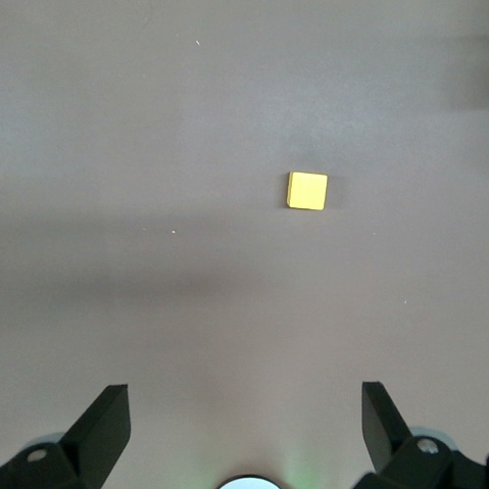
Prompt: Determine whether the block is narrower than 4 cm. Reply YES or NO.
Response: NO

Prompt: Compute the depth of the block in camera coordinates.
Response: 56.4 cm

